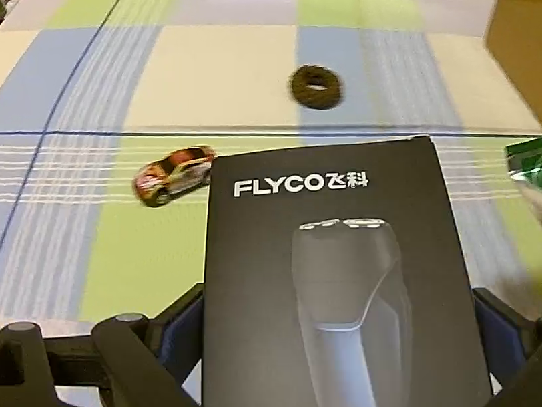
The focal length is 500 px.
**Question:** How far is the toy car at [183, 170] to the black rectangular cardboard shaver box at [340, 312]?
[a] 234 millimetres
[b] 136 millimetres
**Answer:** [a]

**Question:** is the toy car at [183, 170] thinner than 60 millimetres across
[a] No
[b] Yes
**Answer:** [b]

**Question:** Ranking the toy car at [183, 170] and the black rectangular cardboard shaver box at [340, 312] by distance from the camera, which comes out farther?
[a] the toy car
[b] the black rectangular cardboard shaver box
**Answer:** [a]

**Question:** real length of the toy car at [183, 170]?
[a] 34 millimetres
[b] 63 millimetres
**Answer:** [b]

